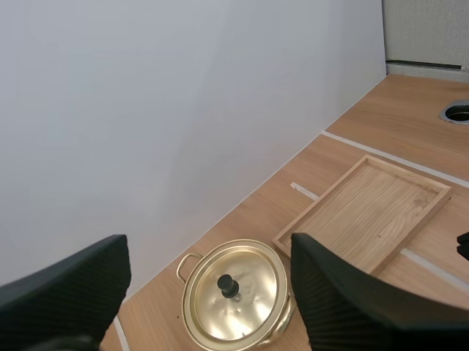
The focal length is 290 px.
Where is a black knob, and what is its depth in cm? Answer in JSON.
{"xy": [229, 285], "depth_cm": 40.1}
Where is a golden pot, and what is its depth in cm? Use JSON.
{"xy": [238, 303], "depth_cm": 40.1}
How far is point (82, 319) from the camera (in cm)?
8.4
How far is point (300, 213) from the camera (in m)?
0.562
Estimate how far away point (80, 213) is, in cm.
45.2
